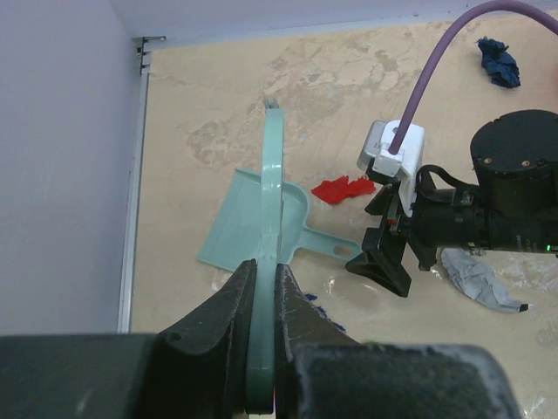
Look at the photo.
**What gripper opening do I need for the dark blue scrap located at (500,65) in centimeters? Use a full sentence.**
To grasp the dark blue scrap located at (500,65), the gripper must open about 4cm.

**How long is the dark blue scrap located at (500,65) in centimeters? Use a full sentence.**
The span of the dark blue scrap located at (500,65) along its longest direction is 9cm.

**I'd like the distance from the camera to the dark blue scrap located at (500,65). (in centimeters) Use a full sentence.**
The camera's distance to the dark blue scrap located at (500,65) comes out to 52cm.

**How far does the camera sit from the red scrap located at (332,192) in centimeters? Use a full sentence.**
As far as I can tell, the red scrap located at (332,192) is 48cm from the camera.

